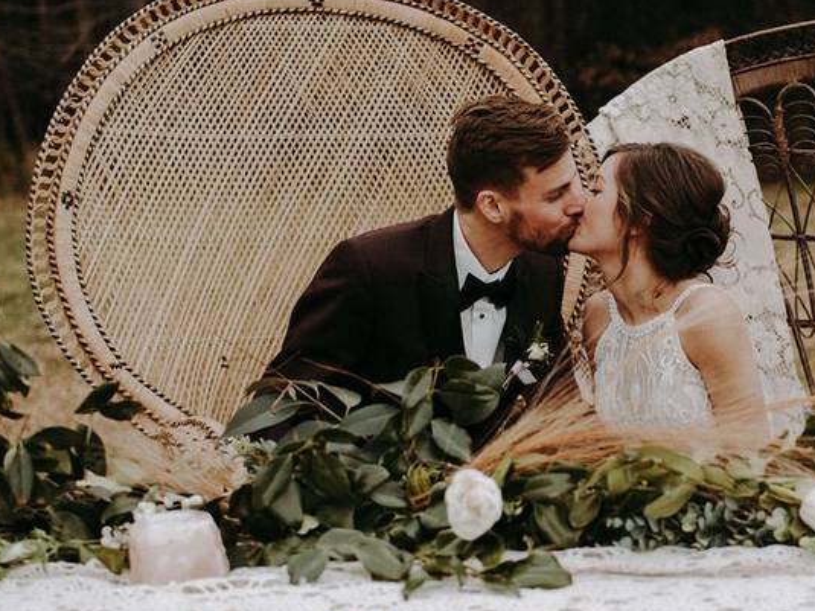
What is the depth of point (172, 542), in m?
1.253
